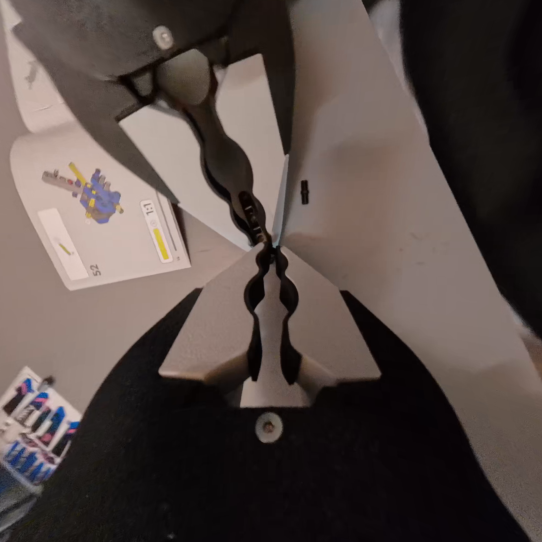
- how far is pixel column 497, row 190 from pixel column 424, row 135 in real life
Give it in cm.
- approximately 6.7 centimetres
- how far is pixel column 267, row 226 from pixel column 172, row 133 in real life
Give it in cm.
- approximately 6.6 centimetres
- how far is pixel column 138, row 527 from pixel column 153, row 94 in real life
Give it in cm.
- approximately 13.4 centimetres
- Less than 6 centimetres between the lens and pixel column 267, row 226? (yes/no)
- no
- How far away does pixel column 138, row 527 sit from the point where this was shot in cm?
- approximately 3.8 centimetres
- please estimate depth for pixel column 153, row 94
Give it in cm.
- approximately 9.6 centimetres
